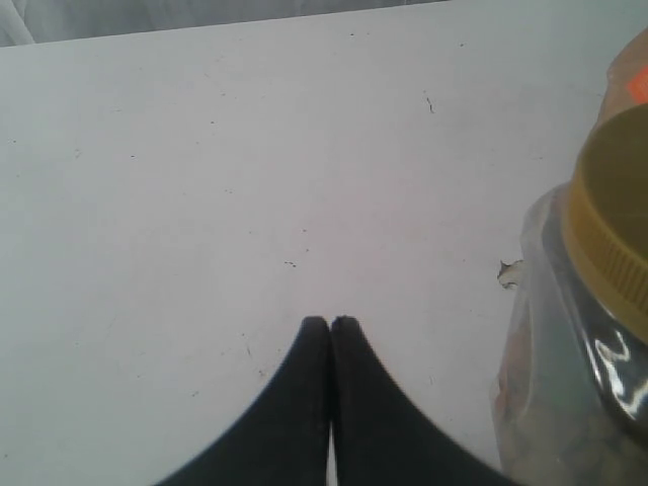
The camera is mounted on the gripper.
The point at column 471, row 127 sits four hundred twenty-three millimetres from the camera.
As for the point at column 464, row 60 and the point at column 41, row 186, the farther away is the point at column 464, row 60.
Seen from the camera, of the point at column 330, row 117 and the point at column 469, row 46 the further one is the point at column 469, row 46.
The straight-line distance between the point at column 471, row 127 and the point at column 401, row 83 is ninety-five millimetres.
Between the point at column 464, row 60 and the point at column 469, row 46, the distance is thirty-two millimetres.
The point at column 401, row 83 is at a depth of four hundred eighty-four millimetres.
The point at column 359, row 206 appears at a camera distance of three hundred sixty-one millimetres.
